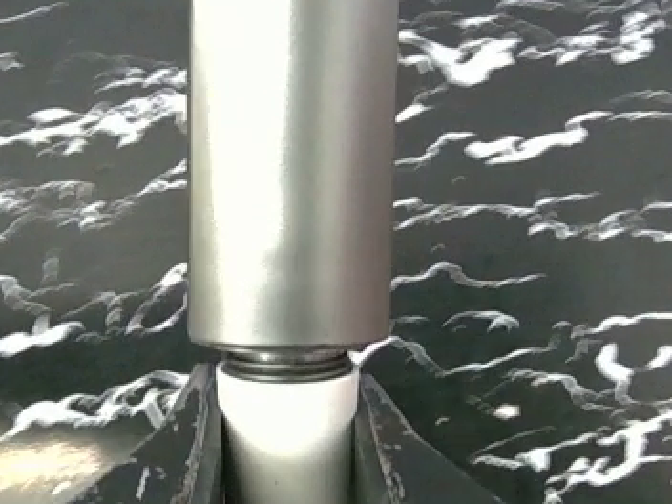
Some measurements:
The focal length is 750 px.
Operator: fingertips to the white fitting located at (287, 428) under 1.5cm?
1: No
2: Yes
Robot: 1: No
